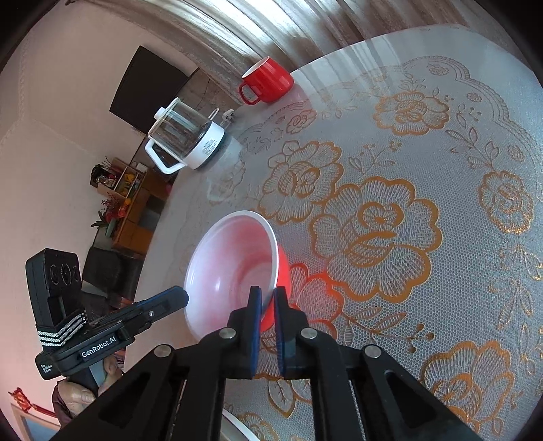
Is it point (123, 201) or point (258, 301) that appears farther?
point (123, 201)

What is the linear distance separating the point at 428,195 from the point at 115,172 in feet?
11.427

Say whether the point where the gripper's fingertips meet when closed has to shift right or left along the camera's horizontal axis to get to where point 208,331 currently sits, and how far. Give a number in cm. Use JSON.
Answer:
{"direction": "left", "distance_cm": 5.1}

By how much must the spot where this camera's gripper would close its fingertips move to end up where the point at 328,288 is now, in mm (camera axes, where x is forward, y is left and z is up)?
(26, -46, -4)

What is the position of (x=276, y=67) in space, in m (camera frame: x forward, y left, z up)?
(0.320, -0.019, 0.345)

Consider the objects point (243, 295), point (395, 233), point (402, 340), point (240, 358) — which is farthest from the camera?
point (243, 295)

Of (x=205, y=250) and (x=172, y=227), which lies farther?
(x=172, y=227)

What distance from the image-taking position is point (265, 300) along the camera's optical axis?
122 millimetres

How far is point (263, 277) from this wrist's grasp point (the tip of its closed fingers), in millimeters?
63

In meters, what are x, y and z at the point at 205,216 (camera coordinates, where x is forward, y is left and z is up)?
(0.345, 0.106, 0.035)

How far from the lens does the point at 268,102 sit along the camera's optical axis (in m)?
0.392

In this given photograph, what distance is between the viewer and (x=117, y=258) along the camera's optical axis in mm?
2196

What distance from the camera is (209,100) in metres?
1.563

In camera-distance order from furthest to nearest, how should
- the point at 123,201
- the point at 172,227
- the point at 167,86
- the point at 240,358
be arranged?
the point at 123,201 → the point at 167,86 → the point at 172,227 → the point at 240,358

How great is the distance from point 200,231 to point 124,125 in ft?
8.419

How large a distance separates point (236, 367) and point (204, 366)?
1.2 centimetres

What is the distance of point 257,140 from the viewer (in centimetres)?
34.2

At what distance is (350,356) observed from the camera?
0.221ft

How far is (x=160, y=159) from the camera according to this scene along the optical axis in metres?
0.432

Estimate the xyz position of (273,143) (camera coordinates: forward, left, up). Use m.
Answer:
(0.300, -0.009, 0.144)

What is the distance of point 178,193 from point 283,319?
0.530 metres

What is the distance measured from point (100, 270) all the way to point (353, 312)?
9.781 ft

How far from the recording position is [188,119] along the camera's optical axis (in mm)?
400

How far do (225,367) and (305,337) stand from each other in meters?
0.033

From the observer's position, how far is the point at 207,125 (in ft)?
1.406

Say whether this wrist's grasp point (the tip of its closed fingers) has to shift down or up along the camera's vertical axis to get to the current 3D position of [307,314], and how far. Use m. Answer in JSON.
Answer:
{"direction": "down", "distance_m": 0.025}

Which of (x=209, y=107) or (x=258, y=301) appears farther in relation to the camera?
(x=209, y=107)
